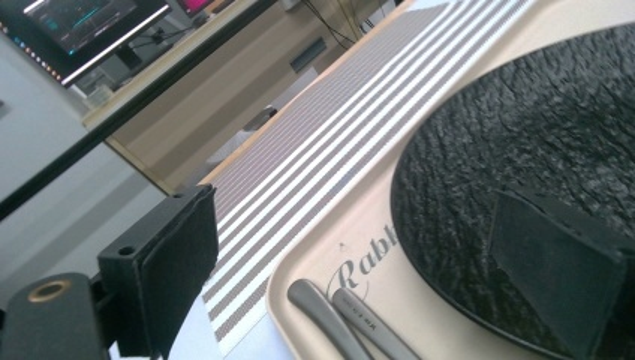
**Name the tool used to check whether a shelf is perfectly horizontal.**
A spirit level

**What's the depth to the point at (316,27) in m? Leave out the unit.**
1.526

**whats closer to the camera the point at (313,324) or the point at (72,210)**
point at (313,324)

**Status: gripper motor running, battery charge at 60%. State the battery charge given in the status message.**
60%

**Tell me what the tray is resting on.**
It is on a surface with a striped grey and white covering.

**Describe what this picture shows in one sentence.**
A tilted close-up shows a round, textured black plate and two grey handles on a beige tray with lettering, with black gripper jaws at the edges and a monitor in the background.

**What margin of depth does the point at (15,33) have over the cutlery handles located at (337,318) in m? Leave out the unit.**
1.134

